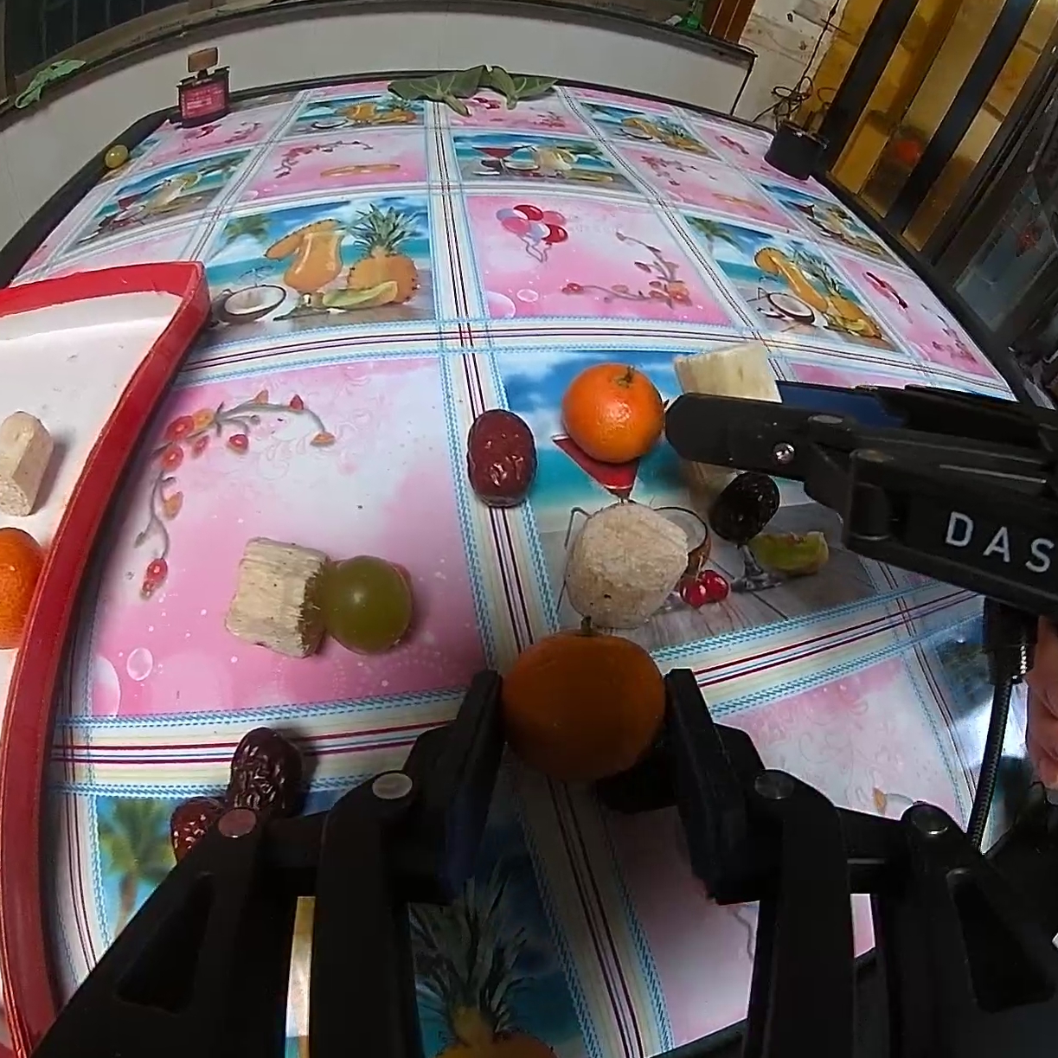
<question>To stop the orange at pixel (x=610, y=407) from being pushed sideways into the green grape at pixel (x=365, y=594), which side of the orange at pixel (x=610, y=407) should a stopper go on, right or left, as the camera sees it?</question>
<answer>left</answer>
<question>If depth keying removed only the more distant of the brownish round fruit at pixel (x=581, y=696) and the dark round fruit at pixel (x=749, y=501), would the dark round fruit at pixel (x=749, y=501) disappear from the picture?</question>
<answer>yes</answer>
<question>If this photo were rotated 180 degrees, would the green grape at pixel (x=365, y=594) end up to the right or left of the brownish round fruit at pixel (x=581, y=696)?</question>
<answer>right</answer>
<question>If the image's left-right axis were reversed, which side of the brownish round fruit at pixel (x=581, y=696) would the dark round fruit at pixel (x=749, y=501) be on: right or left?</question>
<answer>left</answer>
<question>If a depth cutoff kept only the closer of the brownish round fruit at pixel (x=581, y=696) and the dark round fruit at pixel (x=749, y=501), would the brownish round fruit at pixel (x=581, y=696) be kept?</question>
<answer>yes</answer>
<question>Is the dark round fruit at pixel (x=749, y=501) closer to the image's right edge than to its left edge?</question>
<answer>yes</answer>
